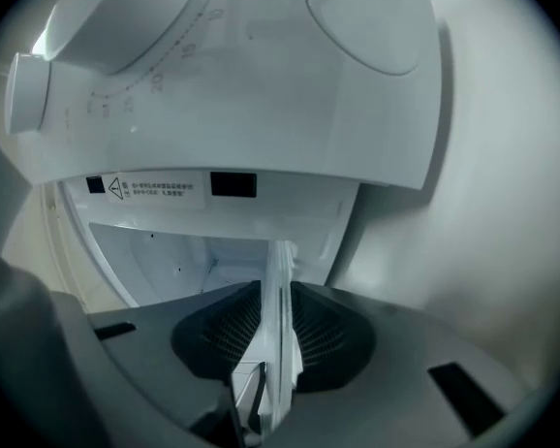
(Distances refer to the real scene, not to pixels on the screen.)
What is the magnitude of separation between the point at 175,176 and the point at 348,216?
0.312 feet

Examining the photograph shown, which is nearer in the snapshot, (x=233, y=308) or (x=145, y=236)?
(x=233, y=308)

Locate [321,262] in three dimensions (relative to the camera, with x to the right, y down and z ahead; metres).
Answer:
(0.028, 0.026, 0.097)

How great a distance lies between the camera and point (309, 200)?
2.88 inches

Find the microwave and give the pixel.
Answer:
(255, 87)

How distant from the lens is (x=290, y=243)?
9.2cm

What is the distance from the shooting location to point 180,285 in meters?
0.261

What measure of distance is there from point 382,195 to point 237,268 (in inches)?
16.44

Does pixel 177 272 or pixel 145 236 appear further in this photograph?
pixel 177 272

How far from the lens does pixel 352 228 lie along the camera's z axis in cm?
10.7

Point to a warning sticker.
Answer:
(148, 188)

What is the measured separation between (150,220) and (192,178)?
0.143 feet

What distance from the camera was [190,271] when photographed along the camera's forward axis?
0.309 meters

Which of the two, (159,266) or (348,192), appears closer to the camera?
(348,192)

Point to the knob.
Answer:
(26,91)

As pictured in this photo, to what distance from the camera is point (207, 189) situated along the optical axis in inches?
2.62

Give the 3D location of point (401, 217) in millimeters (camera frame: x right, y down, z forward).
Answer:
(63, -2, 63)

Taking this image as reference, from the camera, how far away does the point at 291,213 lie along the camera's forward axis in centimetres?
7.6

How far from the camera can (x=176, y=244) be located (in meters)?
0.262

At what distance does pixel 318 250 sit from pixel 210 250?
15.46 inches
